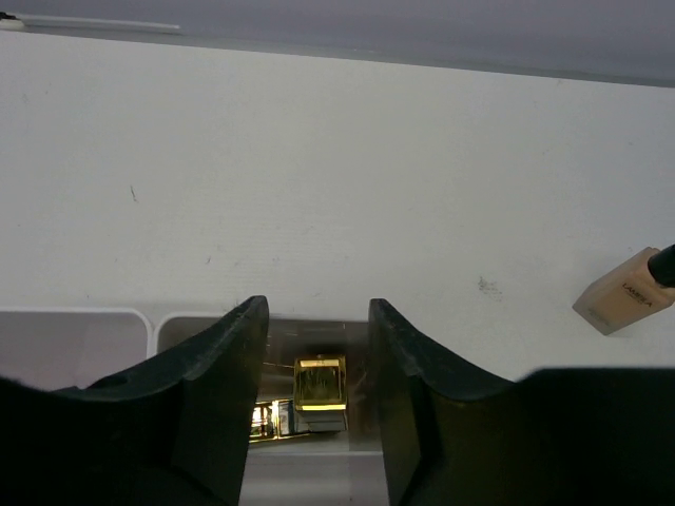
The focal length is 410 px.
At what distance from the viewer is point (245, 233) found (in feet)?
1.067

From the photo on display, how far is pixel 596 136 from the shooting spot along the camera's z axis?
408mm

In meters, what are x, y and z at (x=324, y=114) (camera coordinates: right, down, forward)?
(-0.008, -0.138, 0.391)

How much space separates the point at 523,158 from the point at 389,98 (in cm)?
14.1

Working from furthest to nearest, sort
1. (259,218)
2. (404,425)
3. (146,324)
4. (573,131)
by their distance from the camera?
(573,131), (259,218), (146,324), (404,425)

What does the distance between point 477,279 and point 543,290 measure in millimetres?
54

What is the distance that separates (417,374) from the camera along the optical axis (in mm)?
79

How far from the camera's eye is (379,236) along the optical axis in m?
0.334

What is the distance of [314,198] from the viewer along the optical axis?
0.346 meters

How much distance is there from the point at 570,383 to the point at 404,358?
57 mm

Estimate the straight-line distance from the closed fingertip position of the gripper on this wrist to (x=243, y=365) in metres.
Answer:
0.041

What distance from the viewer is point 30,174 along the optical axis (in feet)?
1.100

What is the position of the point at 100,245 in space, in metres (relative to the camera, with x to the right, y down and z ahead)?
(-0.177, -0.011, 0.311)

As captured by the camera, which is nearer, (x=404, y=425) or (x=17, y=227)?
(x=404, y=425)

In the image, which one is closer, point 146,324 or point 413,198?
point 146,324

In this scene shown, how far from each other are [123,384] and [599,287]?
324 millimetres

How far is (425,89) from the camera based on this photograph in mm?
419

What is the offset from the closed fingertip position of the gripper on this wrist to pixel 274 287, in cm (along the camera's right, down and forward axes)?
(-3.8, 0.4, 15.7)

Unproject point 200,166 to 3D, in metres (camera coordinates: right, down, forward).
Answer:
(-0.113, -0.080, 0.352)

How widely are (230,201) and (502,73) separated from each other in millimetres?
343

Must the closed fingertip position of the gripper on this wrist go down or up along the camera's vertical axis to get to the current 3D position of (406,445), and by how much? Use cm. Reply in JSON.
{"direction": "down", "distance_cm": 2.1}

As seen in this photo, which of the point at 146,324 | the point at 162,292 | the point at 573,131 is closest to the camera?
the point at 146,324

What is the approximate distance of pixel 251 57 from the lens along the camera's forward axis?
0.420 m

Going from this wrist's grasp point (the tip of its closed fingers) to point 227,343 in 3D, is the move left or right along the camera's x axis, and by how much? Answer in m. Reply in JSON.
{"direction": "left", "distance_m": 0.020}

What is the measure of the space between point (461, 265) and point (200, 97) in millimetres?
284

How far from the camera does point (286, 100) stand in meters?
0.396

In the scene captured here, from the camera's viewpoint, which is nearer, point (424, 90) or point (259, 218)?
point (259, 218)
